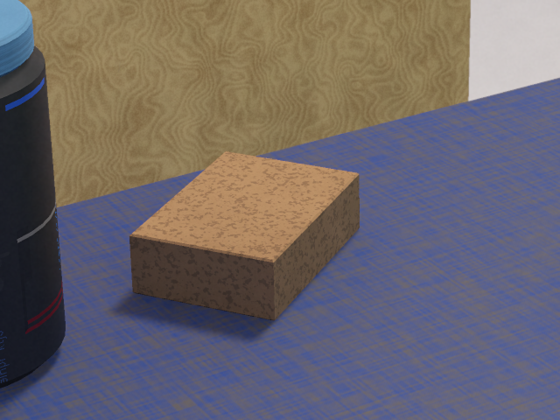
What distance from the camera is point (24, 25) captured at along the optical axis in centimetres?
72.9

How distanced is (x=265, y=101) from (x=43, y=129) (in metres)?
0.533

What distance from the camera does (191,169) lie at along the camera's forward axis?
4.131 ft

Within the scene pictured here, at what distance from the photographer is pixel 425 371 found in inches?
30.41

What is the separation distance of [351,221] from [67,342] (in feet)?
0.492

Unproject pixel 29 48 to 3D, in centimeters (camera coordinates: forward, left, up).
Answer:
(73.3, 9.4, 6.1)

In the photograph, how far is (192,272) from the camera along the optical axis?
819 millimetres

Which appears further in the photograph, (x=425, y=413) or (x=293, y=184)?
(x=293, y=184)

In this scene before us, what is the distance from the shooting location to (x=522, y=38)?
2898 mm

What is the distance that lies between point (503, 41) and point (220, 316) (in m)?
2.123

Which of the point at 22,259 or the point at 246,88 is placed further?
the point at 246,88

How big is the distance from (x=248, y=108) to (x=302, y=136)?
5.0cm

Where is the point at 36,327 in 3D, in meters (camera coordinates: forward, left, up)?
(0.764, 0.095, -0.046)

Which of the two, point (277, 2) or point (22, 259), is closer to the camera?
point (22, 259)

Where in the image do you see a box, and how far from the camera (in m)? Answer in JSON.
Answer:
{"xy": [246, 234], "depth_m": 0.821}

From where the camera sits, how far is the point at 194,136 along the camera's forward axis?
4.104 ft

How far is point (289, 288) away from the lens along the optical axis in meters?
0.820

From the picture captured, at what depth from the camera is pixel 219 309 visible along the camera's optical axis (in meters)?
0.821
